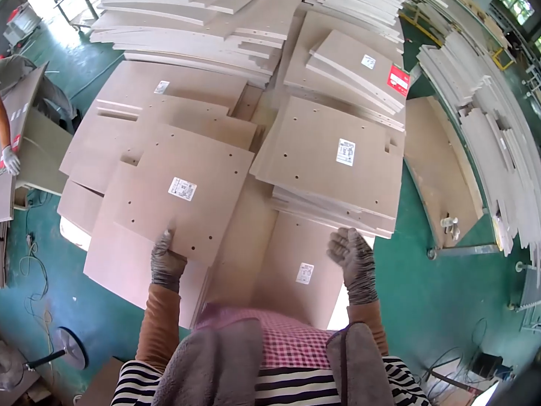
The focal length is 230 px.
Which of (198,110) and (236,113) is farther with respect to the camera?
(236,113)

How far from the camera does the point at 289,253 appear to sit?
2.152 feet

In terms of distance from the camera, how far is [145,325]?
1.168 feet

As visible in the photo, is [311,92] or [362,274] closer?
[362,274]

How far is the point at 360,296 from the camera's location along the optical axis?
15.16 inches

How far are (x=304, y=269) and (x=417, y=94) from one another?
175.2cm

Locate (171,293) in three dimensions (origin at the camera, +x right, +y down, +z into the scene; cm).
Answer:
(-20.3, 19.2, 41.7)

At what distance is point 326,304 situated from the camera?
0.633 meters

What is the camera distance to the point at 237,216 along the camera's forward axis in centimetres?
66.3

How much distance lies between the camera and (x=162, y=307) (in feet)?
1.265

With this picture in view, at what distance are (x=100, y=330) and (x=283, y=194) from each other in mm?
1694

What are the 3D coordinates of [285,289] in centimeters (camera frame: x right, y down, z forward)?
(4.5, 25.4, 63.3)

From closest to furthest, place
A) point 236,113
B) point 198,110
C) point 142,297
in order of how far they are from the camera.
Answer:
point 142,297
point 198,110
point 236,113

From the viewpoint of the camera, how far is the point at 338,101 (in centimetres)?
62.9

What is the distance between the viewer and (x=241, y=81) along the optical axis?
71.1cm

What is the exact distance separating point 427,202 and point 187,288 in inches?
61.74

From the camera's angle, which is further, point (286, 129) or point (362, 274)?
point (286, 129)

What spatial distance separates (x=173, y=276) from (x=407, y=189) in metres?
1.598

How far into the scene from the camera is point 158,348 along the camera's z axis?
1.071 feet

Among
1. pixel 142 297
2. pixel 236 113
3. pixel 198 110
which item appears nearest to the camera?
pixel 142 297

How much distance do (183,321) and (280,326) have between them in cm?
23.5

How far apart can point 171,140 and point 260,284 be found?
46.4cm

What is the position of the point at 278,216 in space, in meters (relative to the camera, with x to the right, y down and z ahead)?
(0.024, 0.038, 0.669)
